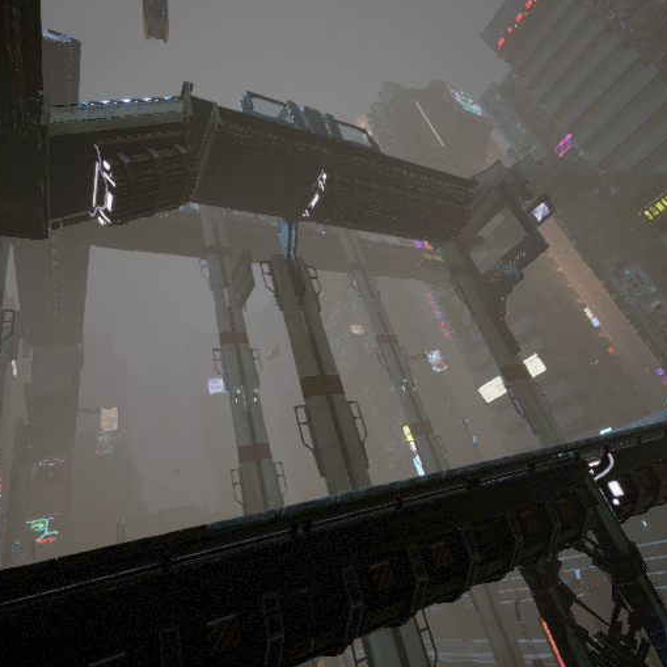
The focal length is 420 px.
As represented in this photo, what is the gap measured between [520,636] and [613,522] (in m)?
41.6

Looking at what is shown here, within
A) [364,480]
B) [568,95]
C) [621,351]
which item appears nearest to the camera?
[364,480]

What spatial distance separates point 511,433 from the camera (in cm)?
5778

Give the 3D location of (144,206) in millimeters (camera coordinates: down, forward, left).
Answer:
(-5639, 17979, 8285)

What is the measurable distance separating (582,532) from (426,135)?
74103 mm

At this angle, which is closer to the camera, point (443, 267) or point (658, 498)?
point (658, 498)

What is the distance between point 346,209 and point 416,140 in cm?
5674

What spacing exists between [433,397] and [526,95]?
166ft

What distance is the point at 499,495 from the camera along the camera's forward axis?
8923 millimetres

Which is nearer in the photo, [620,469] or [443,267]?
[620,469]

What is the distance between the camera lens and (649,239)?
43.8 metres

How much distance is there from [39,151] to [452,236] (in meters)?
24.0

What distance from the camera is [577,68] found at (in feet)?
153

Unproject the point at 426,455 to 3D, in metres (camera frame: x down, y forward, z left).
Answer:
(10.02, 35.75, -7.75)

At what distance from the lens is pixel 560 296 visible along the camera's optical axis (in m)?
61.9

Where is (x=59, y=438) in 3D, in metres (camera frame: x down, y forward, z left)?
(16.24, 66.26, 43.13)

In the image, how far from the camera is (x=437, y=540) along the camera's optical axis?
8677mm

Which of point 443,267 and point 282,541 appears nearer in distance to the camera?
point 282,541

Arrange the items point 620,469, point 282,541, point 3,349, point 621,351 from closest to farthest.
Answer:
point 282,541 < point 620,469 < point 3,349 < point 621,351

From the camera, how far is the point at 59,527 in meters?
79.3

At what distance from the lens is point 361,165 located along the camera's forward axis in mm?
23439

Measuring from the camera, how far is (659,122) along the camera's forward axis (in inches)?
1589

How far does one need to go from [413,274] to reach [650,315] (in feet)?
87.8
